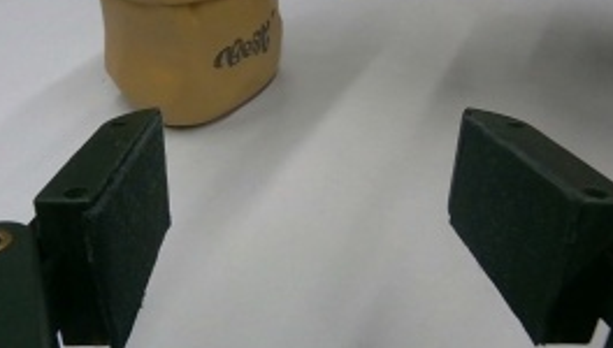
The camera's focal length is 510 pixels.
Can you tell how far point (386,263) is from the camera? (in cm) Its depth is about 18.2 cm.
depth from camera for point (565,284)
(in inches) Looks like 3.1 in.
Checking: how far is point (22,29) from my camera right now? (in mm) 292 mm from the camera.
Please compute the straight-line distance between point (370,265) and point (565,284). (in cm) About 10.4 cm, straight-line.
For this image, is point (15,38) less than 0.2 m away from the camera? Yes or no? No.
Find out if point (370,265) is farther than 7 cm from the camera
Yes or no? Yes.
